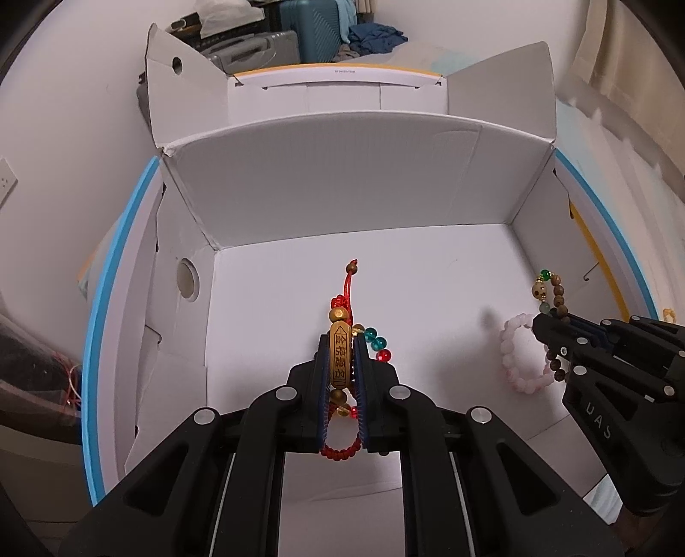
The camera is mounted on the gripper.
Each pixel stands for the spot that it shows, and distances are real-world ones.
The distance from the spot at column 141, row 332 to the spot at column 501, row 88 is 0.408 metres.
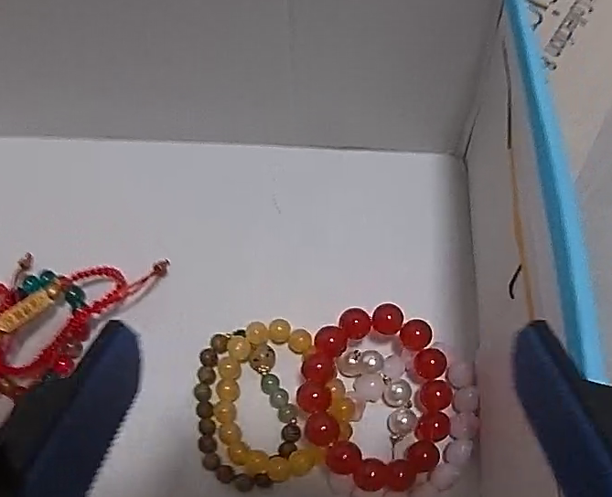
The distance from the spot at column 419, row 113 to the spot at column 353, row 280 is 0.090 metres.
